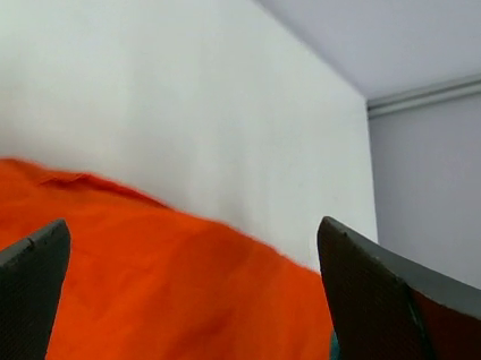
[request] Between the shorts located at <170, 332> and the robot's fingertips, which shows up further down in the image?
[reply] The shorts located at <170, 332>.
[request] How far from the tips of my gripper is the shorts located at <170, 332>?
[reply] 22.2 centimeters.
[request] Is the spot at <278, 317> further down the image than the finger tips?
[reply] Yes.
